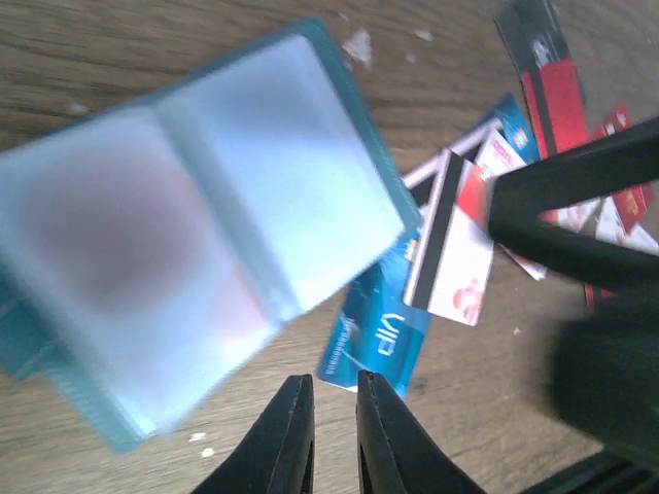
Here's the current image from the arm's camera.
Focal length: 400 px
Query: What's the z-distance of the spot at pixel [157, 65] from the camera? I need it in centimetres.
Result: Roughly 14.9 cm.
Query: What depth would a depth sensor at the camera report for the spot at pixel [249, 25]? I need it in centimetres.
Result: Roughly 16.5 cm.
Query: For my depth test, please say which of the spot at pixel [288, 97] and the spot at pixel [41, 228] is the farther object.
Result: The spot at pixel [288, 97].
Query: Of the spot at pixel [44, 324] and the spot at pixel [601, 451], which has the smaller depth?
Result: The spot at pixel [44, 324].
Query: I want to know how far the spot at pixel [307, 64] is from the camera. I need it in centimetres.
Result: Roughly 16.1 cm.
Query: How far is the spot at pixel [601, 451] from the spot at pixel [44, 324]? I need it in centimetres.
Result: Roughly 36.1 cm.
Query: Taking depth into account, what's the distance between the spot at pixel [307, 64] and the spot at pixel [249, 25]? I need it in centimetres.
Result: Roughly 3.0 cm.
